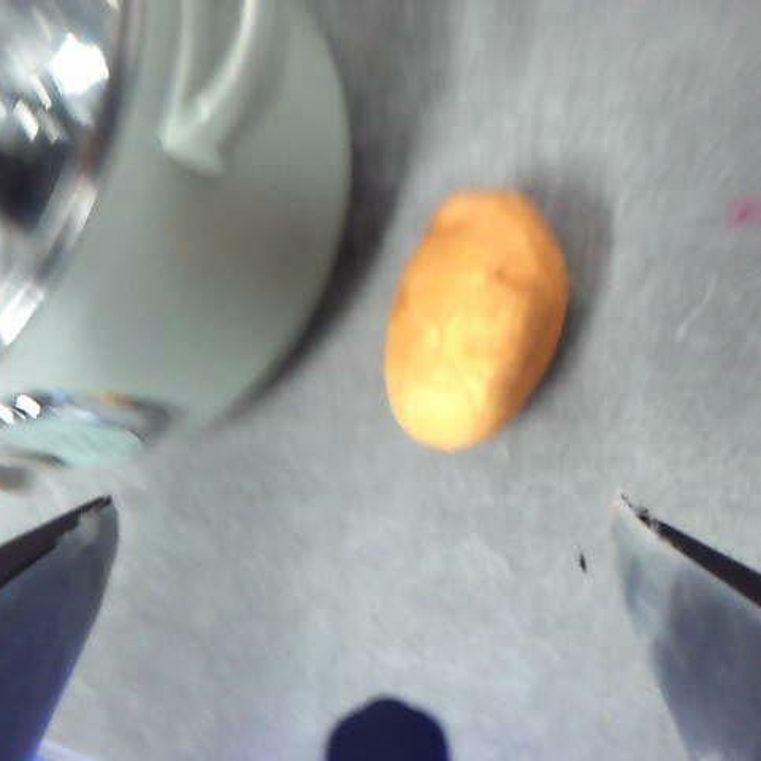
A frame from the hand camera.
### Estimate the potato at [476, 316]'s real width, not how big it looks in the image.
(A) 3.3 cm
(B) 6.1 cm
(B)

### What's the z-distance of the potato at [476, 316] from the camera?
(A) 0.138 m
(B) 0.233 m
(B)

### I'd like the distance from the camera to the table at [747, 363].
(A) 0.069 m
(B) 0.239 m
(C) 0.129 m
(B)

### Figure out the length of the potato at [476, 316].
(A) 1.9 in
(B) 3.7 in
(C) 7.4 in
(B)

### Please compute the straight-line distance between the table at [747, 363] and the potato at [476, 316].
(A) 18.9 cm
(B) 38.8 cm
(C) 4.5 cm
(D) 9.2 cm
(D)

